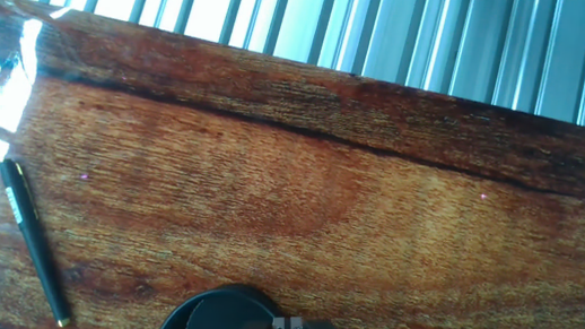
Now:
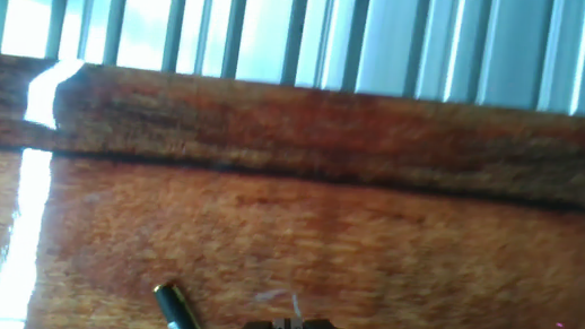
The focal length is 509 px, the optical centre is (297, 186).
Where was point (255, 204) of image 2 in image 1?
[93, 108]
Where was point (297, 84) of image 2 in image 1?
[139, 25]
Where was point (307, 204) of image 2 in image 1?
[134, 113]
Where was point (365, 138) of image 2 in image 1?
[185, 70]
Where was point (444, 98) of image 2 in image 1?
[247, 50]
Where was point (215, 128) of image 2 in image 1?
[70, 49]
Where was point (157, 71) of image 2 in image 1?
[33, 3]
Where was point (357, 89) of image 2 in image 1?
[184, 35]
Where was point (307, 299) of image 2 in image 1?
[124, 184]
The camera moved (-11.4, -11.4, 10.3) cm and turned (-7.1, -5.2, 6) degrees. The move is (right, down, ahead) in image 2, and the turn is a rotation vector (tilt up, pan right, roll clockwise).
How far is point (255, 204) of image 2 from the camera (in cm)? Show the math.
Same point in image 1: (93, 108)
Lens distortion: small
With the camera's turn undone = (93, 108) rotated by (7.1, 5.2, -6) degrees = (131, 65)
Disparity in y = 65 - 204 = -139 px
Pixels from centre = 65 - 186 = -121 px
Depth = (focal length * move down - pixels from centre * move ahead) / disparity = (509 * (-11.4) - (-121) * 10.3) / (-139) = (-5802.6 - (-1246.3)) / (-139) = -4556.3 / (-139) = 32.8 cm
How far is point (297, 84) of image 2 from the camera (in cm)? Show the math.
Same point in image 1: (139, 25)
Lens distortion: small
With the camera's turn undone = (139, 25) rotated by (7.1, 5.2, -6) degrees = (163, -27)
Disparity in x = 163 - 297 = -134 px
Pixels from centre = 163 - 297 = -134 px
Depth = (focal length * move right - pixels from centre * move ahead) / disparity = (509 * (-11.4) - (-134) * 10.3) / (-134) = (-5802.6 - (-1380.2)) / (-134) = -4422.4 / (-134) = 33.0 cm
